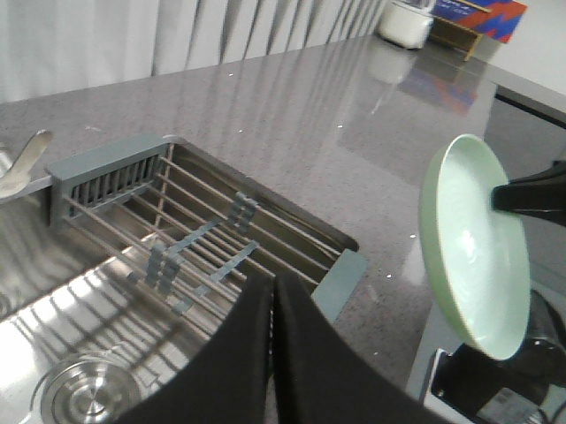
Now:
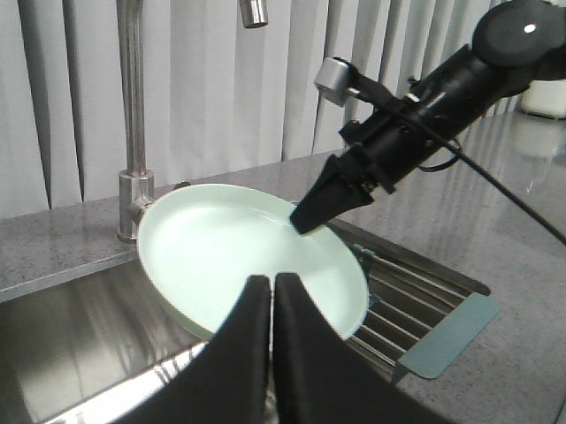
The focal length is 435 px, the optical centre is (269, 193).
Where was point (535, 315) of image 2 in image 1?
[393, 270]
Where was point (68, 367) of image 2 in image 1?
out of view
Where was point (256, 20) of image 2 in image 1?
out of view
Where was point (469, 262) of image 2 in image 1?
[340, 213]
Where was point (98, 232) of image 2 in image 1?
out of view
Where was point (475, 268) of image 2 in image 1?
[345, 219]
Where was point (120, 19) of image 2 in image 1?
out of view
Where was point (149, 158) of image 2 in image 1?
out of view
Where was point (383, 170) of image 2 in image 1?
moved
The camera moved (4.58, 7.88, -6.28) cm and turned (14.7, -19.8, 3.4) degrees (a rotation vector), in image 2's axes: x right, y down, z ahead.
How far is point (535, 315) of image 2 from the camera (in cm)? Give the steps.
In image 1: (393, 270)
Lens distortion: small
Corrected for the turn = (393, 270) rotated by (-14.7, 19.8, -3.4) degrees = (615, 408)
Shift in y = 408 - 315 = 93 px
Pixels from centre = 408 - 193 = 215 px
Depth = (focal length * move down - pixels from centre * move ahead) / shift = (435 * 7.88 - 215 * (-6.28)) / 93 = (3427.8 - (-1350.2)) / 93 = 4778 / 93 = 51.4 cm
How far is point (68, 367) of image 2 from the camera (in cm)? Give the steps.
In image 1: out of view, so can't triangulate
Estimated depth ~ 49.5 cm
